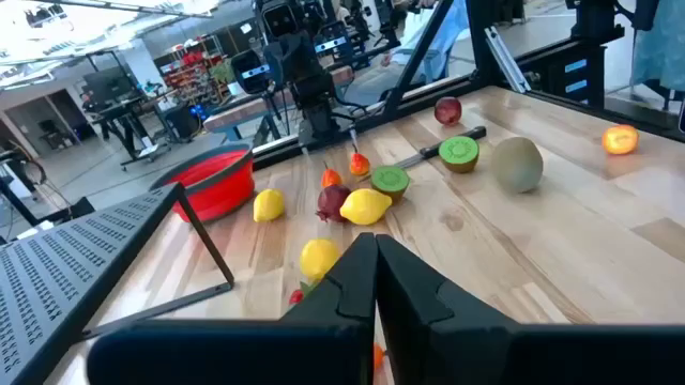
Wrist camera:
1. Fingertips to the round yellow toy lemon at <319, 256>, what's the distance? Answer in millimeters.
243 millimetres.
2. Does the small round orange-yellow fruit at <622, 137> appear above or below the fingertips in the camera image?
Above.
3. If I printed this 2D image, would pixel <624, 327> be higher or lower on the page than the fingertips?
Lower.
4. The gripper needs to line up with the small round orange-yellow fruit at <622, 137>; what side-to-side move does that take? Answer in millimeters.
Right 285 millimetres.
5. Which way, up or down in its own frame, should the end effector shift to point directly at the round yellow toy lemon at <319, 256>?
Down.
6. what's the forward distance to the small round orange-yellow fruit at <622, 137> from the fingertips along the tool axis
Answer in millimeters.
270 millimetres.
